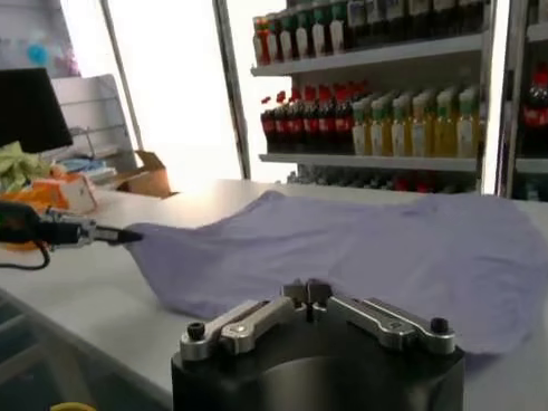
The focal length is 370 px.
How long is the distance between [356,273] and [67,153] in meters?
3.176

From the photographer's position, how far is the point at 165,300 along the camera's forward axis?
0.507m

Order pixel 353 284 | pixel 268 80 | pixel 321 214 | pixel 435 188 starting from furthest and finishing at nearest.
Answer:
pixel 268 80 → pixel 435 188 → pixel 321 214 → pixel 353 284

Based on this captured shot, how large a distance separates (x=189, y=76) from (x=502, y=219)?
8.117ft

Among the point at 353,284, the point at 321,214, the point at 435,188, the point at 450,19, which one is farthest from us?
the point at 435,188

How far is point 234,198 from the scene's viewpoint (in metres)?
0.901

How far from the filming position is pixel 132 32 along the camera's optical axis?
2.834 meters

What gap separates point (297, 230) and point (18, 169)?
3.633 ft

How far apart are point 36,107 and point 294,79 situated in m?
1.116

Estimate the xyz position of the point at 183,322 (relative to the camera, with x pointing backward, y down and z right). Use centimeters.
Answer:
(-46.5, 14.5, -11.2)

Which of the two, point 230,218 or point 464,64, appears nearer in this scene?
point 230,218

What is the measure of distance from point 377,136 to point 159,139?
89.07 inches

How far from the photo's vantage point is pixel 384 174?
1.533 m

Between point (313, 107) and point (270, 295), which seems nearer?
point (270, 295)

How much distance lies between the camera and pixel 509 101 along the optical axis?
0.969m

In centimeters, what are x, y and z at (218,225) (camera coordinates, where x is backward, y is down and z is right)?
(-71.2, 3.7, -10.5)

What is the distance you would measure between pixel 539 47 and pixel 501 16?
16.45 inches

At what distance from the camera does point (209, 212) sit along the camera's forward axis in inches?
32.55

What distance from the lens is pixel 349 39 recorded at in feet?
4.246

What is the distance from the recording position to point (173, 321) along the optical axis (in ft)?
1.550

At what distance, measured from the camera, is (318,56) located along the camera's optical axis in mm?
1368

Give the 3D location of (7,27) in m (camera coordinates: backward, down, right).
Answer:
(-2.886, -1.327, -1.985)

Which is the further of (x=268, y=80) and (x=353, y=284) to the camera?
(x=268, y=80)
